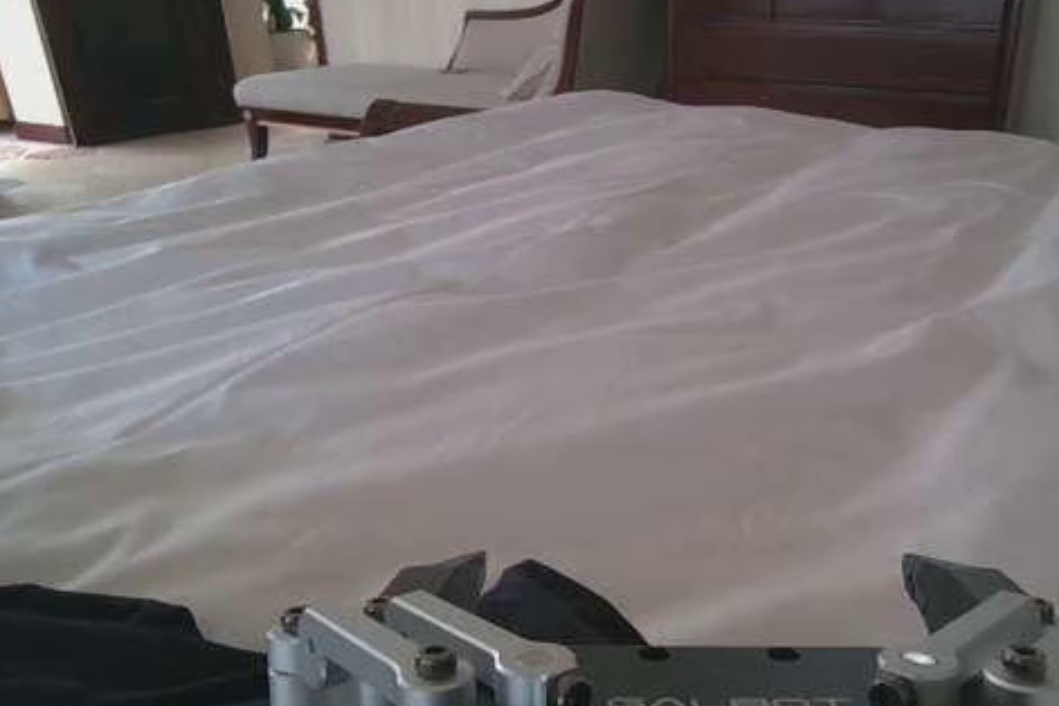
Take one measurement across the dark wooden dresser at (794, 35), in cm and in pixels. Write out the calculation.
Actual size: about 109.9 cm
Endpoints: (668, 35), (1021, 35)
Apparent size = 1021 - 668 = 353 px
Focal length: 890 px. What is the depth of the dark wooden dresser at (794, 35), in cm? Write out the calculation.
Depth = focal length * actual size / apparent size = 890 * 109.9 / 353 = 277.1 cm
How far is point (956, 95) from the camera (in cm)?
259.9
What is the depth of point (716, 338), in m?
0.589
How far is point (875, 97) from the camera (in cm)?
270.2
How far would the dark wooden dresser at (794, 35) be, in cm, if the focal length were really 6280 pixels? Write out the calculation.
Depth = focal length * actual size / apparent size = 6280 * 109.9 / 353 = 1955.2 cm
